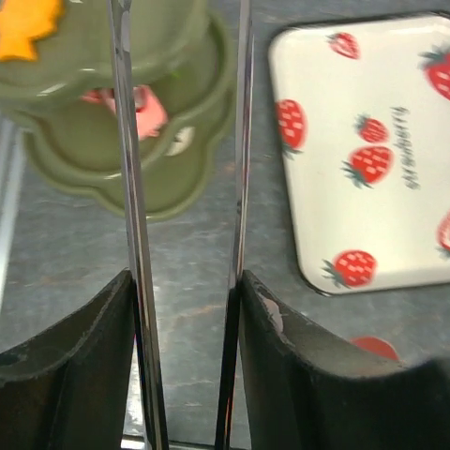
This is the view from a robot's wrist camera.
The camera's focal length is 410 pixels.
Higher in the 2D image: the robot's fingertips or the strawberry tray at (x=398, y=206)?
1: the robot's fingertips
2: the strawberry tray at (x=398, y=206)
2
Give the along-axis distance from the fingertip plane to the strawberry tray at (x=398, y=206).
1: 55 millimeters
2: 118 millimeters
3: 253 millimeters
3
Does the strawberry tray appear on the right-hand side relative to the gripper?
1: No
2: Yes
2
